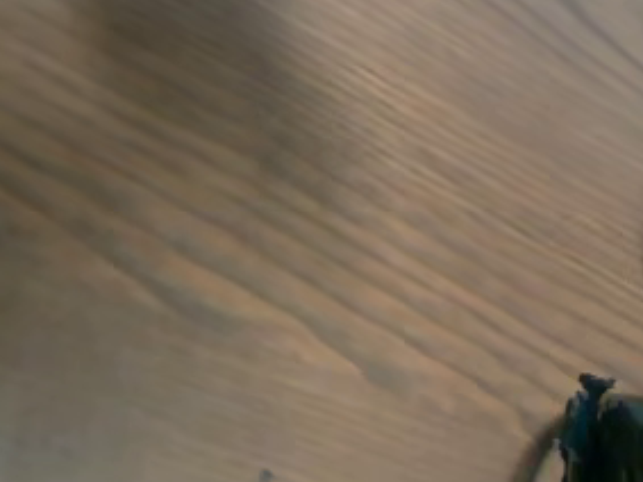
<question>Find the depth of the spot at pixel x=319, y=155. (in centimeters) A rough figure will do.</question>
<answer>Close to 31 cm.</answer>
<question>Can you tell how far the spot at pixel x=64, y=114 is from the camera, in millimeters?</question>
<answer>The camera is 265 mm from the spot at pixel x=64, y=114.</answer>
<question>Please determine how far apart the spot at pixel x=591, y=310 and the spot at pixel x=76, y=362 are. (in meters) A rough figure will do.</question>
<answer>Roughly 0.24 m in a straight line.</answer>
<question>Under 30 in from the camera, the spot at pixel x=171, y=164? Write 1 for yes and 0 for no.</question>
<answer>1</answer>
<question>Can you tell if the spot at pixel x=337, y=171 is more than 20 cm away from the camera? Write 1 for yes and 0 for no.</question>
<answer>1</answer>
